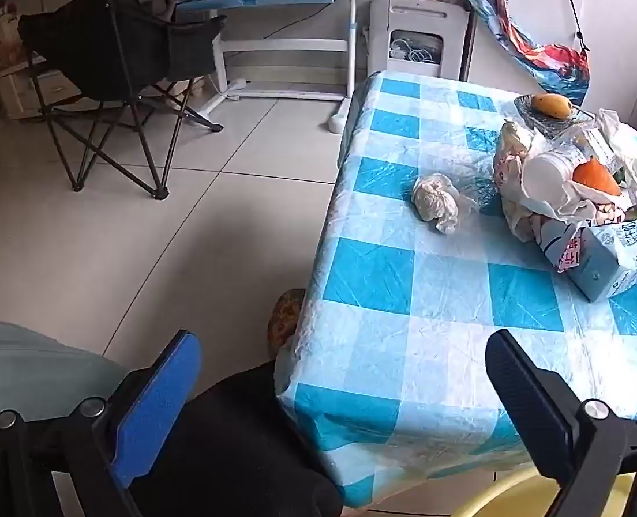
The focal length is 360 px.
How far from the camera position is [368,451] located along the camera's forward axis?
208 mm

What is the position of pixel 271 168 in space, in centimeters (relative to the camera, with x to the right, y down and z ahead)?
(-14.8, -27.9, 107.3)

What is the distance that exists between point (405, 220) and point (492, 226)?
0.241 ft

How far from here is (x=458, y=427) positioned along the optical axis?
0.165m

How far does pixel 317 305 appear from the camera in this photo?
8.59 inches

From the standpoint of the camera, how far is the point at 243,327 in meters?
0.709

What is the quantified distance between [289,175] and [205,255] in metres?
0.368

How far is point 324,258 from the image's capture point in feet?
0.802

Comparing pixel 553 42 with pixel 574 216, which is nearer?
pixel 574 216

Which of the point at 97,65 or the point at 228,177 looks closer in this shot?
the point at 97,65

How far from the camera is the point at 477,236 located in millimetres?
257

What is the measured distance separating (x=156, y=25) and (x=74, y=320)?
761mm

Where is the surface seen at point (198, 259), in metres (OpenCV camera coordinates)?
(-0.291, 0.004, 0.833)

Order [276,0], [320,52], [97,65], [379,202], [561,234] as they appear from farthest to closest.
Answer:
[320,52], [276,0], [97,65], [379,202], [561,234]

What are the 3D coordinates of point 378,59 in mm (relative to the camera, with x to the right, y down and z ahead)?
(215, -739, 1163)

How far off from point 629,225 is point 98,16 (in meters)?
1.018

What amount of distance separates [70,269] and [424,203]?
3.108 ft

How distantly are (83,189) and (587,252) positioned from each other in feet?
4.427

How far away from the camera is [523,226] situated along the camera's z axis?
24.1cm

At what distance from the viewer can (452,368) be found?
0.185 metres

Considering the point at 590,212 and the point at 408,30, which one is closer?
the point at 590,212

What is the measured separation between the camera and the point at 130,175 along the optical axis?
951mm

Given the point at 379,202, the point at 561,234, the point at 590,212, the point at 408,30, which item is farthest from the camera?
the point at 408,30
